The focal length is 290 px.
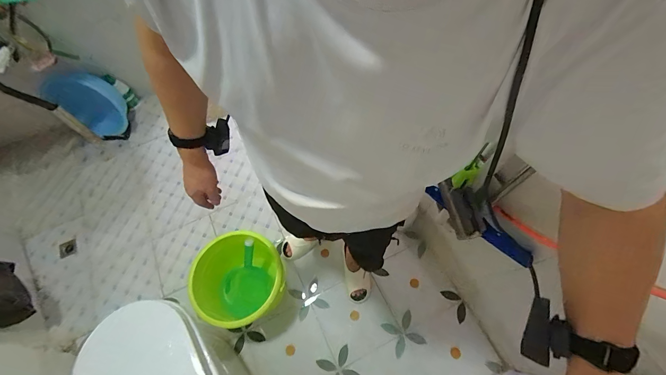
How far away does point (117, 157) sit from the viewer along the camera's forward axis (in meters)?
1.62

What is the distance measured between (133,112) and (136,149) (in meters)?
0.21

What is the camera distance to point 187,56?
26.3 cm

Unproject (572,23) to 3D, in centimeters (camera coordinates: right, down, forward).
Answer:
(14.5, -9.9, 17.9)

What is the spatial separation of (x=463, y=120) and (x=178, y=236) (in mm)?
1524

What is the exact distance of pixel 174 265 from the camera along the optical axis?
4.535ft

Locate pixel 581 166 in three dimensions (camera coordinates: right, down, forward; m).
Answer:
(0.259, -0.022, 0.307)

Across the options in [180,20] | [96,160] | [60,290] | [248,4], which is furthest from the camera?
[96,160]

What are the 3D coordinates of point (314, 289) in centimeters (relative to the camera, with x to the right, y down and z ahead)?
(-8.3, 46.2, 133.4)

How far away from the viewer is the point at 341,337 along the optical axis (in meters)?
1.23

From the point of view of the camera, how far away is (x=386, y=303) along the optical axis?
1284 millimetres

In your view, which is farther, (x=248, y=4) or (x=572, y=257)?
(x=572, y=257)

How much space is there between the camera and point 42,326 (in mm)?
1203

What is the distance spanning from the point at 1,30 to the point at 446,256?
1.82 m

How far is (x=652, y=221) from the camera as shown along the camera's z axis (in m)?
0.29

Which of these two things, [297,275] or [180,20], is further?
[297,275]

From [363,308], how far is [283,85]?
121.3 centimetres

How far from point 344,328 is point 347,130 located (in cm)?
117.1

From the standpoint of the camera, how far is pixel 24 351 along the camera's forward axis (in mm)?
1046

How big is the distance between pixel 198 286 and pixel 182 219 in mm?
515

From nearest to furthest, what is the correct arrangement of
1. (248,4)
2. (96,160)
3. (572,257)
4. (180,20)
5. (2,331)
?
(248,4), (180,20), (572,257), (2,331), (96,160)

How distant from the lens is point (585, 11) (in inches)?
6.82

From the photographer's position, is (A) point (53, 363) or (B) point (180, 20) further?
(A) point (53, 363)
